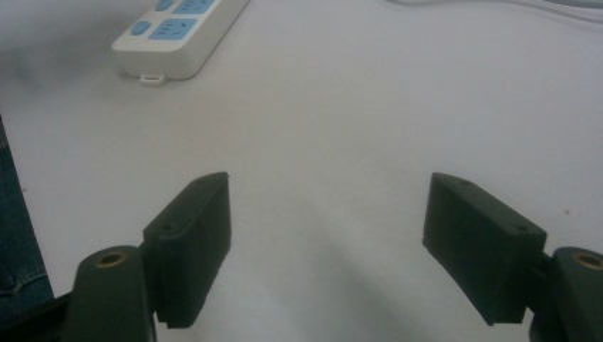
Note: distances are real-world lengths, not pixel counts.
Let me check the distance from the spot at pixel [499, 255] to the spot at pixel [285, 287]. About 10.4 cm
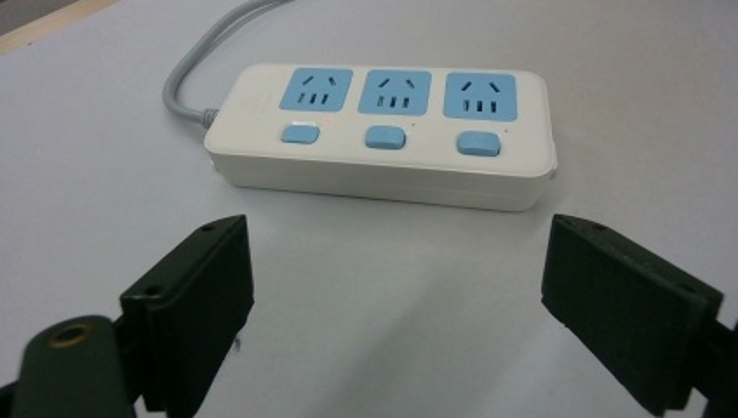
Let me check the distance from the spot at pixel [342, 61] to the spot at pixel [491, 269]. About 17.7 cm
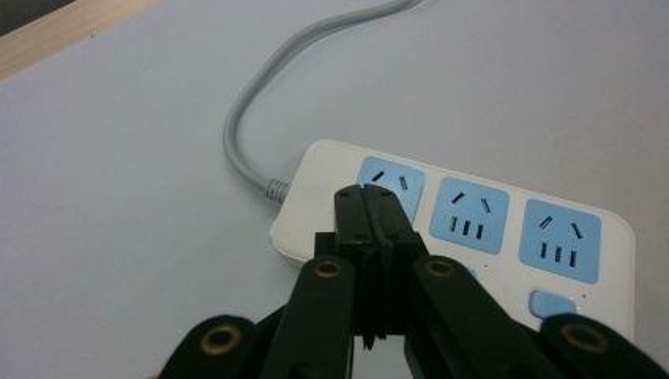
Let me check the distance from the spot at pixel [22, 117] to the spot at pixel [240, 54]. About 17.4 cm
